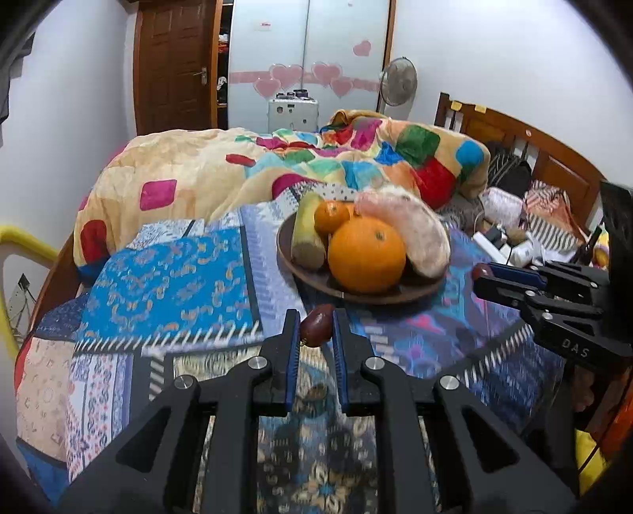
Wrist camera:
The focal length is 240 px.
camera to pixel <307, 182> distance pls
45.9 cm

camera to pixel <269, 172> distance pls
46.8 cm

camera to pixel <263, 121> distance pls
176.9 cm

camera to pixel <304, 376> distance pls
15.8 cm

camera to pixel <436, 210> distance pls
63.6 cm

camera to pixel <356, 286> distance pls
18.9 cm

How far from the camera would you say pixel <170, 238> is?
34.7 cm

